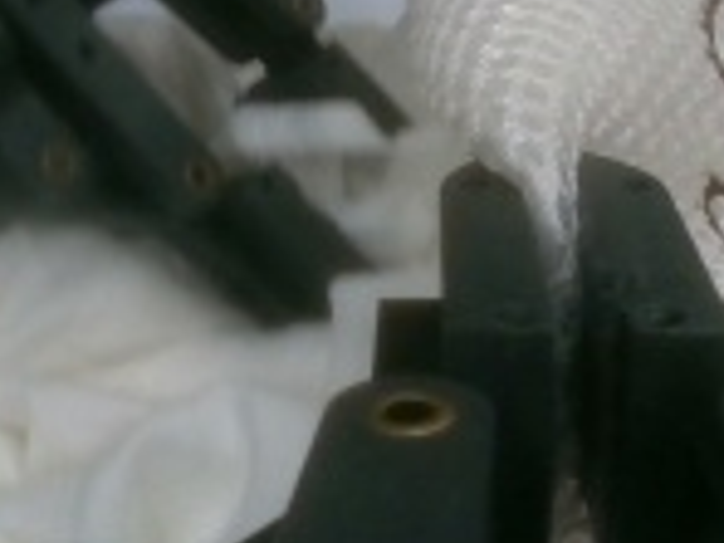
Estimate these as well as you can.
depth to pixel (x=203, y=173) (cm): 16.0
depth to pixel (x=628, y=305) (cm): 7.8
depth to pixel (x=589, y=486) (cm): 8.5
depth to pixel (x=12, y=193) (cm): 14.5
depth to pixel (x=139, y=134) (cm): 14.7
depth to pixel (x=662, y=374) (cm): 7.5
